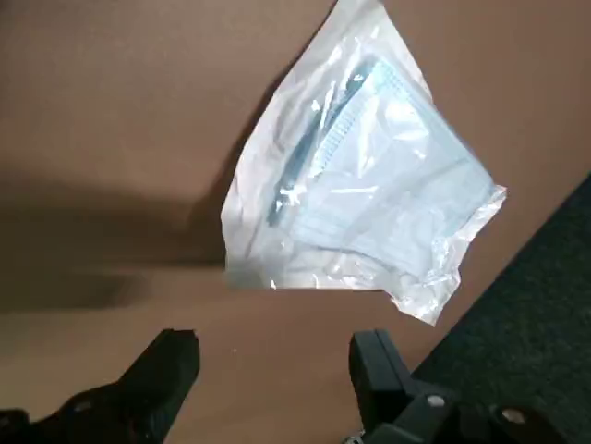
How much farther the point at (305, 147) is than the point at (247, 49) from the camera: 2.7 cm.
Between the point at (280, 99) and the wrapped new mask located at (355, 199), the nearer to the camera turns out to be the point at (280, 99).
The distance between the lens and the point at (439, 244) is 28.1 cm.
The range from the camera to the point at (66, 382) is 20.8 cm.
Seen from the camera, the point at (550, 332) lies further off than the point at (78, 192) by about 36.0 cm.
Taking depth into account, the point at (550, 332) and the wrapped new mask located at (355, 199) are 47.9 cm apart.
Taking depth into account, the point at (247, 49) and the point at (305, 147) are 5.0 cm apart.
